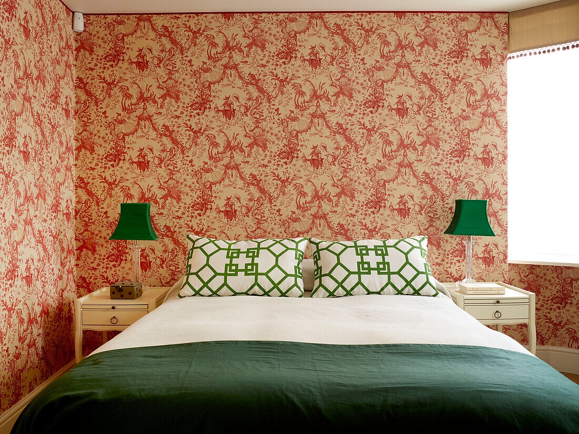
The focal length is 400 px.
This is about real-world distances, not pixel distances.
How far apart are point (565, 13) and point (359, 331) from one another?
8.82ft

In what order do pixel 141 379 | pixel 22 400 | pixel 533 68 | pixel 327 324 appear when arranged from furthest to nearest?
pixel 533 68 → pixel 22 400 → pixel 327 324 → pixel 141 379

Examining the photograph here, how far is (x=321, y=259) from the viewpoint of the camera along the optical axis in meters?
2.54

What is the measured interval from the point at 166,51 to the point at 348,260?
2000 mm

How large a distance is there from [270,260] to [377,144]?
1191mm

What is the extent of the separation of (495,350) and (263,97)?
7.21 ft

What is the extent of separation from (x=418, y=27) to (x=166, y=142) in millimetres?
2034

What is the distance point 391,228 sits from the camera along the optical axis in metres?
2.94

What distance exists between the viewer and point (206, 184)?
2.92 metres

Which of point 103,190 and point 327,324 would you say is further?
point 103,190

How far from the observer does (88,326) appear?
2535 millimetres

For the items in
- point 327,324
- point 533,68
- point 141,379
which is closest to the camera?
point 141,379

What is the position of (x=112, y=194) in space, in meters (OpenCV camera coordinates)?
(-1.31, -0.17, 2.93)

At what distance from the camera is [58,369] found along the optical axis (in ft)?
8.86

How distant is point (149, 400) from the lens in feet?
3.90

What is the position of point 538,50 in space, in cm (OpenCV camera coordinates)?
(178, -119, 283)

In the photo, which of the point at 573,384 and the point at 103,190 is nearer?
the point at 573,384

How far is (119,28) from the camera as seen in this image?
2912mm

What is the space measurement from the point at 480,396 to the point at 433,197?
75.9 inches

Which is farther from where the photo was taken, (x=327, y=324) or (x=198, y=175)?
(x=198, y=175)

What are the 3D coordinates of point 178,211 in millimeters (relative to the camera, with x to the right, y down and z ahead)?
(-821, -39, 2928)

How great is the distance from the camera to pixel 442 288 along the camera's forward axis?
252 centimetres

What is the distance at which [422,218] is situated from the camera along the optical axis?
2.93 meters
